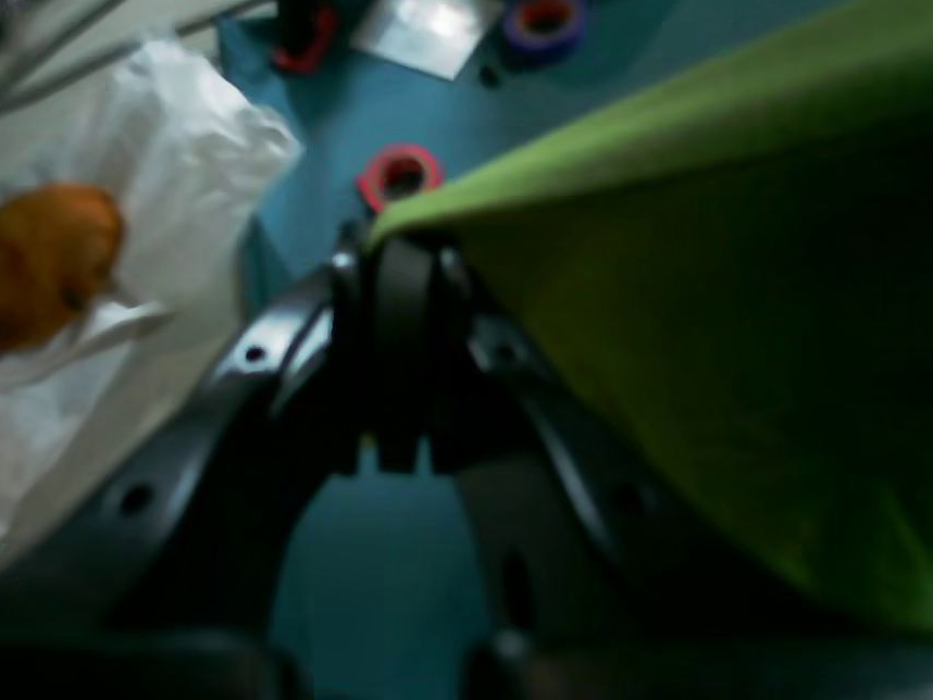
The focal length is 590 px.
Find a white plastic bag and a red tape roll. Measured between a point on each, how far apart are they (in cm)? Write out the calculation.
White plastic bag: pixel (124, 277), depth: about 33.9 cm
Red tape roll: pixel (399, 176), depth: about 36.4 cm
Gap in the image plane: about 17.0 cm
Depth gap = 36.4 - 33.9 = 2.5 cm
Distance = sqrt(gap in the image plane^2 + depth gap^2) = sqrt(17.0^2 + 2.5^2) = 17.2 cm
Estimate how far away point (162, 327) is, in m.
0.373
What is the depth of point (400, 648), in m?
0.264
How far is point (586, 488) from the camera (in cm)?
6.3
